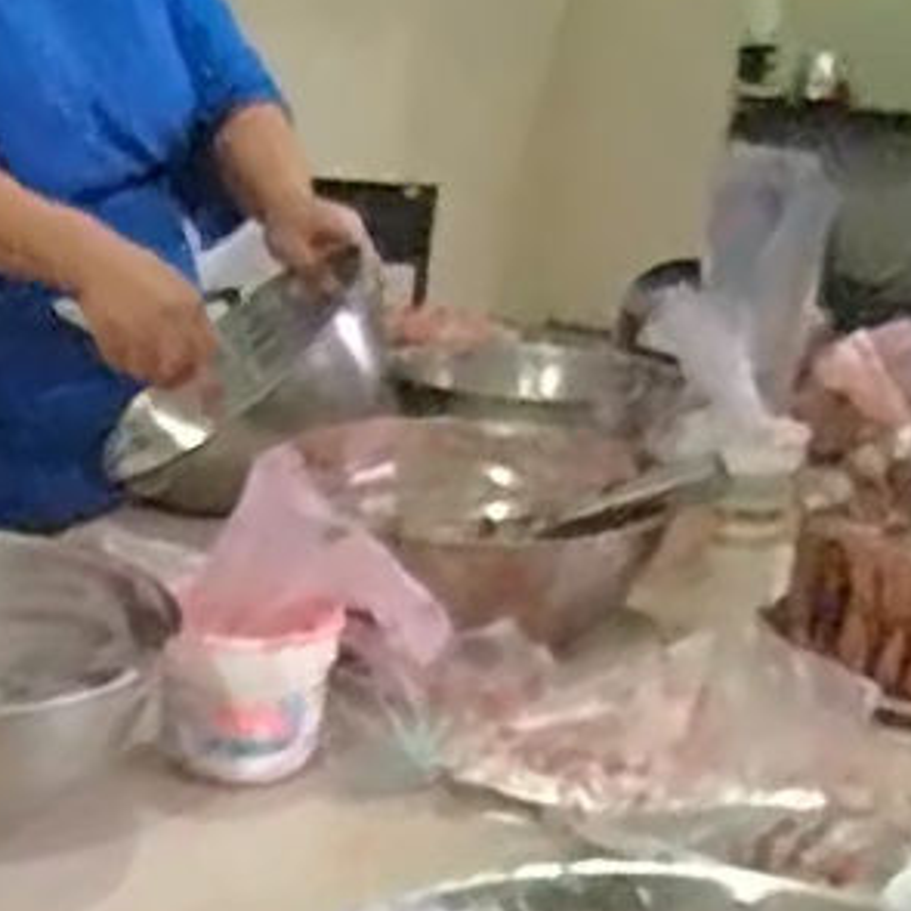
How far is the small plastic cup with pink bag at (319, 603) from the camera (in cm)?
86.8
